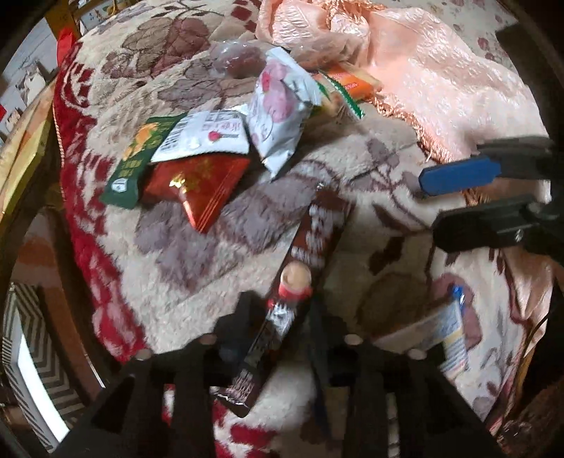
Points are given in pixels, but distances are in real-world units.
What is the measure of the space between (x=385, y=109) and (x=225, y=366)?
255mm

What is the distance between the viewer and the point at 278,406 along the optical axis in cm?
10.7

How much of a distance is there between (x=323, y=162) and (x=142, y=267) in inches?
5.40

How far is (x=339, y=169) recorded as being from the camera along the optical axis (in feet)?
0.435

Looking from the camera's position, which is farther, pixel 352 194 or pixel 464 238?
pixel 352 194

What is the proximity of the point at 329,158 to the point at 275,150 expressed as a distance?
0.039 meters

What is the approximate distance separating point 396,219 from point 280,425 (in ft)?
0.534

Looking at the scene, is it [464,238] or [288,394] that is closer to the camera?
[464,238]

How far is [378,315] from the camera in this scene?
120 millimetres

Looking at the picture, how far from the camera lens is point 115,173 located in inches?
5.38

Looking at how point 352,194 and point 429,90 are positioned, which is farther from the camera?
point 429,90

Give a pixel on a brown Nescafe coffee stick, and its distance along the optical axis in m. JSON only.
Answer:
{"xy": [310, 247], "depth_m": 0.112}

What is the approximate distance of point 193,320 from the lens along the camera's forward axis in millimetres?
121

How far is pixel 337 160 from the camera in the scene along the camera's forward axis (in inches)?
5.21

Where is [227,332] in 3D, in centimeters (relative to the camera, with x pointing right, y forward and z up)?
(-2.1, 8.3, -3.7)

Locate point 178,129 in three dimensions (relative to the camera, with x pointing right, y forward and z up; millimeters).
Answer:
(-69, 123, 78)

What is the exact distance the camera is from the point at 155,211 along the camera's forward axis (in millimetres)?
139

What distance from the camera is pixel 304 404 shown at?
0.107m
